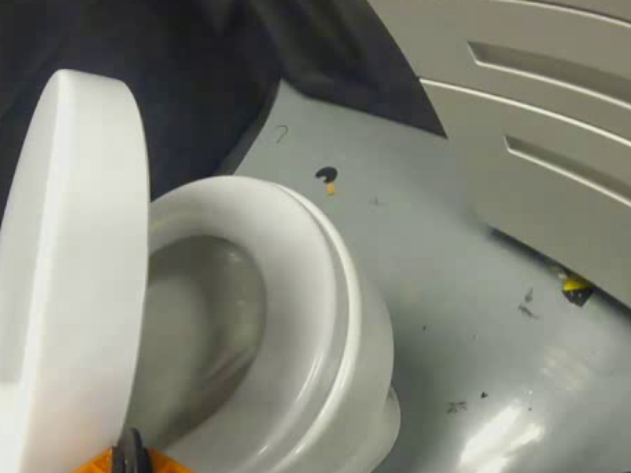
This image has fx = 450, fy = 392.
greater camera distance (pixel (x=220, y=46), pixel (x=494, y=211)): Pixel (x=220, y=46)
camera range to the grey floor at (x=485, y=371): 59.7 cm
estimated depth of pixel (x=453, y=61): 37.4 cm
pixel (x=26, y=122) camera depth: 78.9 cm
